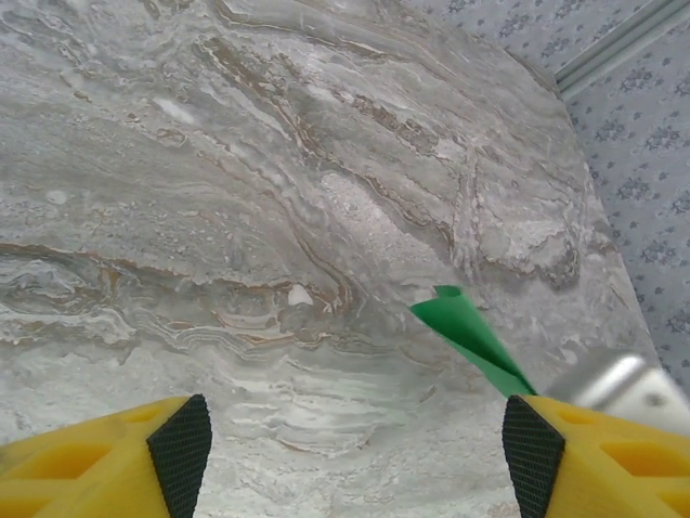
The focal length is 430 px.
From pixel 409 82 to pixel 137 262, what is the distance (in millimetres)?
392

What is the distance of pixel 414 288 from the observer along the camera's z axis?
414mm

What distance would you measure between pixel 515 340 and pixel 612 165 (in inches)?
18.58

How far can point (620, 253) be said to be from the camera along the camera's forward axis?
672mm

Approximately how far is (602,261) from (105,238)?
0.651m

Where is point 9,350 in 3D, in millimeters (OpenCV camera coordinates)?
(-188, 51, 238)

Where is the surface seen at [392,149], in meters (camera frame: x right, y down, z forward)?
(0.052, -0.120, 0.466)

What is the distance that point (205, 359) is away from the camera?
292mm

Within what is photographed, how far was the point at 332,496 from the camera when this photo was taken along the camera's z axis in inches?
12.00

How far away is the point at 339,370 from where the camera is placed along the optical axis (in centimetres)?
34.2

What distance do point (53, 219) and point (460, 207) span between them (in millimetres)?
393

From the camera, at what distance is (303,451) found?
0.305 meters

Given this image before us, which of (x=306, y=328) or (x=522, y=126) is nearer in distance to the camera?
(x=306, y=328)

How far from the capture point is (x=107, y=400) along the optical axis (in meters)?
0.254

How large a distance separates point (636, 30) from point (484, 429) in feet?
2.322

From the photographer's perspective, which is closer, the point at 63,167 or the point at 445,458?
the point at 63,167

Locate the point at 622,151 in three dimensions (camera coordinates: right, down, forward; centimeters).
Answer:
(48.4, -18.8, 72.7)

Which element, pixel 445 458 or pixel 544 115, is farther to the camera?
pixel 544 115

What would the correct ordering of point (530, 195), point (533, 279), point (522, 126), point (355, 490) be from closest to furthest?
point (355, 490) → point (533, 279) → point (530, 195) → point (522, 126)

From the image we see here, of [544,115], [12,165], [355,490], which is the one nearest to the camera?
[12,165]

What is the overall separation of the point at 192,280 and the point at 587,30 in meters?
0.768

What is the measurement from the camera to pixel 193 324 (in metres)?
0.295

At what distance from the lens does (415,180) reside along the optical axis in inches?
18.44
